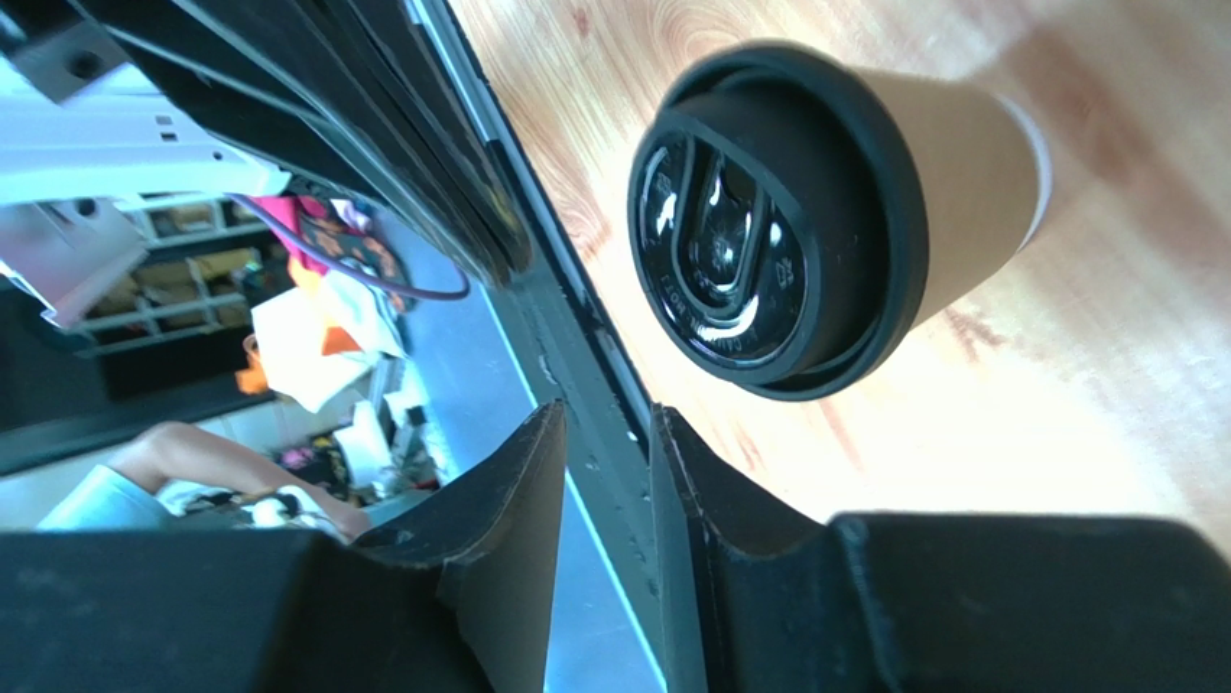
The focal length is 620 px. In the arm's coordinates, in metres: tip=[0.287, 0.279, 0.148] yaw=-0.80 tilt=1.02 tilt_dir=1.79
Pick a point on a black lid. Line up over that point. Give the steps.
Black lid: pixel (779, 234)
Spot straight below the gripper: (709, 377)
Gap right in the picture ≈ 0.021 m
Gap up in the picture ≈ 0.043 m
Picture right, in the arm's axes = (cos(yaw), sin(yaw)) = (cos(-0.80), sin(-0.80)) = (0.697, -0.717)
Picture up, in the arm's axes = (-sin(yaw), cos(yaw)) = (0.717, 0.697)
Move = gap right × picture right + gap up × picture up = 0.021 × (0.697, -0.717) + 0.043 × (0.717, 0.697) = (0.045, 0.015) m
New position = tip + move = (0.287, 0.279) + (0.045, 0.015) = (0.332, 0.294) m
Length of the move = √(0.045² + 0.015²) = 0.047 m
Lined up to begin with (within 0.02 m)? 0.047 ≥ 0.02, so no
